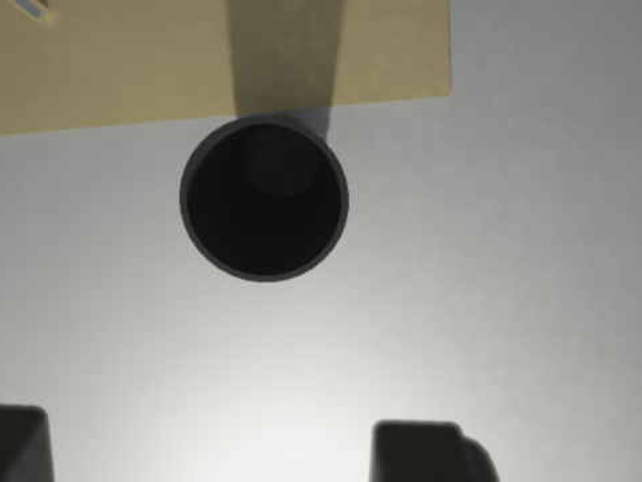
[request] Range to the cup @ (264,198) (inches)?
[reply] Roughly 14.8 inches
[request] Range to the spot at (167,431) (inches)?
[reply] Roughly 17.1 inches
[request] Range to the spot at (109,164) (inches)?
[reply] Roughly 15.3 inches
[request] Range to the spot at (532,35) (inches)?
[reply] Roughly 14.5 inches
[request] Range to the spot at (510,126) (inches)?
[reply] Roughly 15.0 inches
